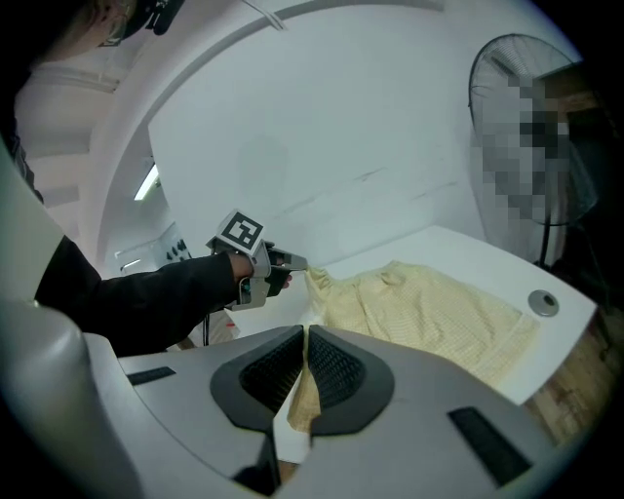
1. How far from the camera would you say point [326, 252] is?
A: 62.9 centimeters B: 31.2 centimeters C: 15.5 centimeters D: 126.8 centimeters
A
2. Calculate the distance from point [253, 265] to point [326, 252].
A: 20.7 centimeters B: 43.4 centimeters C: 90.6 centimeters
B
3. Guess how far point [233, 309] is from the lens.
A: 34.1 centimeters B: 22.1 centimeters
B
4. What depth would a depth sensor at the camera report for point [411, 148]?
A: 44.1 centimeters B: 88.2 centimeters
A
